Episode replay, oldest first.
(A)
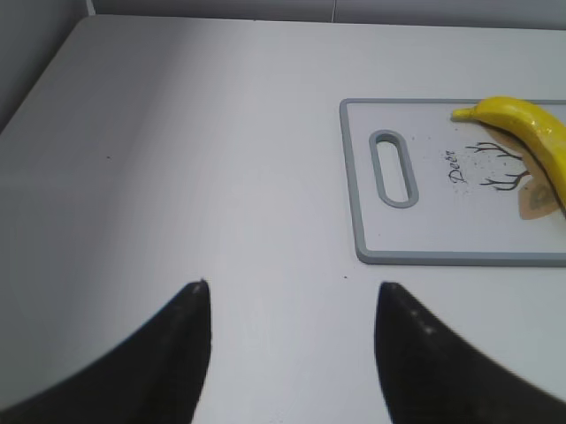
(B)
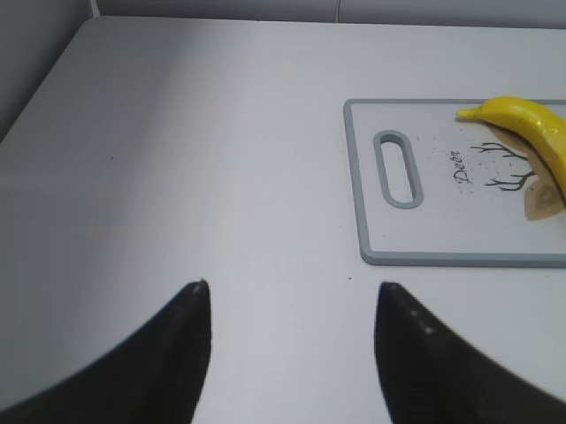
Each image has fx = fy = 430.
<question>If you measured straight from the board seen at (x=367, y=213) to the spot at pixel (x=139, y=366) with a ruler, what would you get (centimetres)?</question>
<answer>About 35.6 centimeters, straight-line.</answer>
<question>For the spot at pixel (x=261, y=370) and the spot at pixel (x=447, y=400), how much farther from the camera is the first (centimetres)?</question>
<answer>Just about 25.3 centimeters.</answer>
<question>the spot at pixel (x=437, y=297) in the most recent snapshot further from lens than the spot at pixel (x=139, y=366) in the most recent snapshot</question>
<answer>Yep</answer>
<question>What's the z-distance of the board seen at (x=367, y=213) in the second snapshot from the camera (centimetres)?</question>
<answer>Estimated at 41.7 centimeters.</answer>
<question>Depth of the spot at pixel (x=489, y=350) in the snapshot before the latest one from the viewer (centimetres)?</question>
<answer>Roughly 33.9 centimeters from the viewpoint.</answer>
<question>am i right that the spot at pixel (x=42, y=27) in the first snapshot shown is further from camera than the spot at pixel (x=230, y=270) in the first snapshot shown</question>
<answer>Yep</answer>
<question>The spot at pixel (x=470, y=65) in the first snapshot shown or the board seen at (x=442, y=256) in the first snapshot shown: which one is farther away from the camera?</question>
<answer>The farther one is the spot at pixel (x=470, y=65) in the first snapshot shown.</answer>
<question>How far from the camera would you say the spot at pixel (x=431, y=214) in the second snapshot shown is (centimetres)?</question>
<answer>41.7 centimeters.</answer>
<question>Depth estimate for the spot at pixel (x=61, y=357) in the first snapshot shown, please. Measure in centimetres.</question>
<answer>33.1 centimeters, roughly.</answer>
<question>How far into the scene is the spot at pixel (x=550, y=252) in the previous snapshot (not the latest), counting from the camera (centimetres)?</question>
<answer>It's 39.3 centimeters away.</answer>
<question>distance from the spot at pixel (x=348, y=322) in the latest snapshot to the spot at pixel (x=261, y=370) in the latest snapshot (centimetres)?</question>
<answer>Roughly 7.8 centimeters.</answer>
